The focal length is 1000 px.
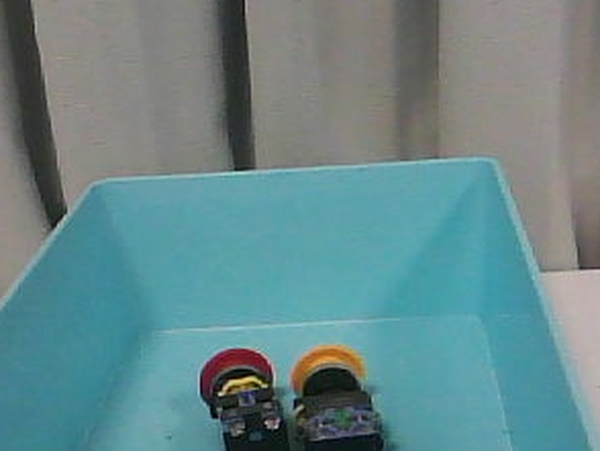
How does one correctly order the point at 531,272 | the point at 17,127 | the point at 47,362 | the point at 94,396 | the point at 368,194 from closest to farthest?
the point at 531,272
the point at 47,362
the point at 94,396
the point at 368,194
the point at 17,127

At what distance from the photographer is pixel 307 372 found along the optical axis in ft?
1.66

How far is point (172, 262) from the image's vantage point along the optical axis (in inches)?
23.92

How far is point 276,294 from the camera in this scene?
61.5 centimetres

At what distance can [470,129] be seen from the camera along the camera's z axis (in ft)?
2.09

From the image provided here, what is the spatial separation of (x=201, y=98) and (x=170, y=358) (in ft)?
0.54

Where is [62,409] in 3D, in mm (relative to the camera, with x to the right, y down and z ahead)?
(-116, 90, 495)

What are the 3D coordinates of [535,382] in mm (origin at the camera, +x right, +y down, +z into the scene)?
(100, 67, 419)

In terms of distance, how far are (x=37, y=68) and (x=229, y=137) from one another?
12.4cm

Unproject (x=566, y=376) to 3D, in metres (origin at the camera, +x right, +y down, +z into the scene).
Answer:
(0.096, 0.054, 0.353)

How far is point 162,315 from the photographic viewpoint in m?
0.62

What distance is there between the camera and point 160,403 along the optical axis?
546 mm

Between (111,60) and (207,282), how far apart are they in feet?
0.47

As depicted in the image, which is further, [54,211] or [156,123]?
[54,211]

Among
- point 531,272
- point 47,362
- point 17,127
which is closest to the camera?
point 531,272

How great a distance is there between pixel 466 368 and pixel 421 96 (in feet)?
0.62

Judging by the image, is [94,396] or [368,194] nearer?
[94,396]

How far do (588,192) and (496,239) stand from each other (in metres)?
0.15

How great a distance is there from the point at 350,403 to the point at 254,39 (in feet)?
0.80

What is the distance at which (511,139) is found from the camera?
63.8 centimetres

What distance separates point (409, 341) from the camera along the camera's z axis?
0.59 meters

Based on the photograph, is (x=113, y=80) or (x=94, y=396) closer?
(x=94, y=396)

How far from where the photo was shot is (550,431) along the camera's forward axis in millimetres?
383
